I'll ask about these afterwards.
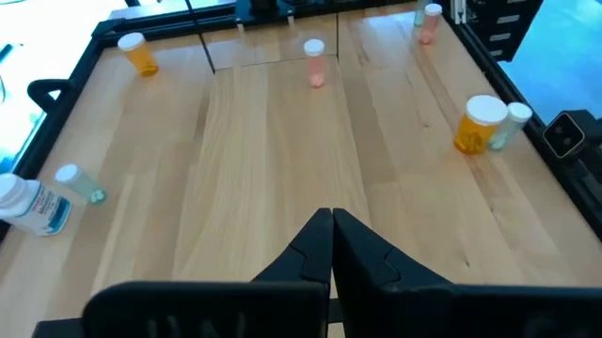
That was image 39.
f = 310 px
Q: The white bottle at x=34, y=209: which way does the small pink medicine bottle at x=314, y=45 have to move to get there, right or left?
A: Left
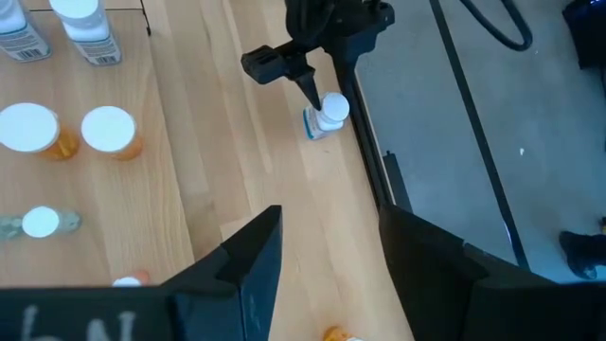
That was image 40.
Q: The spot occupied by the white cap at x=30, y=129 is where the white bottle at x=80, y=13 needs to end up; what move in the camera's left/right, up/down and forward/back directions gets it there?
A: 37 millimetres to the left, 108 millimetres down, 11 millimetres back
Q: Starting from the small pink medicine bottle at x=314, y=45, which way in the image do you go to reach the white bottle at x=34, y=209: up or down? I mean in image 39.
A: Down
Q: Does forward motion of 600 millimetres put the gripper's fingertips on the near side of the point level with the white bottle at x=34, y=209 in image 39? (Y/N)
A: N
